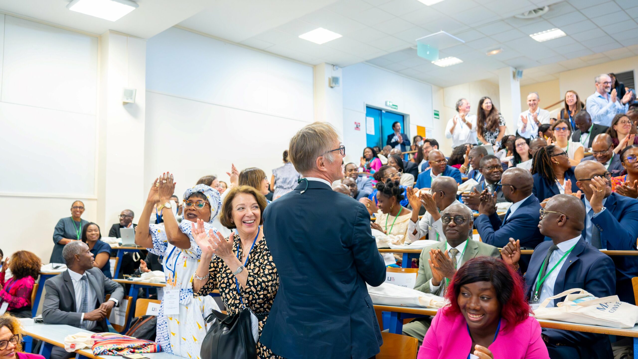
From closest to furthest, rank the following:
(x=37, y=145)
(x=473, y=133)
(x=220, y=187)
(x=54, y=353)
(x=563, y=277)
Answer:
(x=563, y=277) → (x=54, y=353) → (x=220, y=187) → (x=37, y=145) → (x=473, y=133)

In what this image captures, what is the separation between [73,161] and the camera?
7.75 meters

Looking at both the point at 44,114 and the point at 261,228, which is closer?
the point at 261,228

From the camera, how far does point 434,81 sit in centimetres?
1403

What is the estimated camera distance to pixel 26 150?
729cm

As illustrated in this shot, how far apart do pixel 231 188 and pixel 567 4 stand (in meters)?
8.64

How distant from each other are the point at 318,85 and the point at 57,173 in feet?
19.3

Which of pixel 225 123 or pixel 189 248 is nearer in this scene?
pixel 189 248

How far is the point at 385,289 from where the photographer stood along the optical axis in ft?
8.86

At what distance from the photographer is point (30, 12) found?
7.20 meters

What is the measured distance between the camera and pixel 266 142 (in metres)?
10.2

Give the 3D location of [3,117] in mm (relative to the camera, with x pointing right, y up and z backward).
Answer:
(-4671, 912, -7094)

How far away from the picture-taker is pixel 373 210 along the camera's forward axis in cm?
564

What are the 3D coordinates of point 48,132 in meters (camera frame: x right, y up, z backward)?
(-4.24, 0.74, -7.52)

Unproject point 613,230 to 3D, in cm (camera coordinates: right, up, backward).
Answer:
(182, -32, -296)

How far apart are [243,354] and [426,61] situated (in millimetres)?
11182

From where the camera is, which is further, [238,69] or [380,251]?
[238,69]

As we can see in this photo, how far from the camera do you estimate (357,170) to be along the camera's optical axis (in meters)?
8.09

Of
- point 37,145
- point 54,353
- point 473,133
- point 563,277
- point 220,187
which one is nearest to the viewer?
point 563,277

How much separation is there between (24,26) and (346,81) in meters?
6.86

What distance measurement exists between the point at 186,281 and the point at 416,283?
147 centimetres

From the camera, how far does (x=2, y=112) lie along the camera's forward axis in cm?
709

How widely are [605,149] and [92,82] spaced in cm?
757
